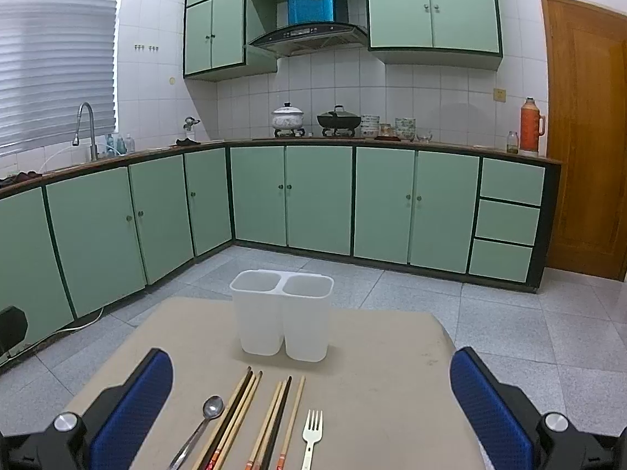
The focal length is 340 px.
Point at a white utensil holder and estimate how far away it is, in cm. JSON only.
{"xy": [278, 307], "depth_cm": 48.6}
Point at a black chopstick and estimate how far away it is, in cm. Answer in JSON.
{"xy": [269, 451], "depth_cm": 35.1}
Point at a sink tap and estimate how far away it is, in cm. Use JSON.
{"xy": [95, 141], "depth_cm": 172.8}
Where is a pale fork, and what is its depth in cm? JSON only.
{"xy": [312, 433], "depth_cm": 38.0}
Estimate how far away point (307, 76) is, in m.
2.299
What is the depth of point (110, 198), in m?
1.434
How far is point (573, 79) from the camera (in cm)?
147.4
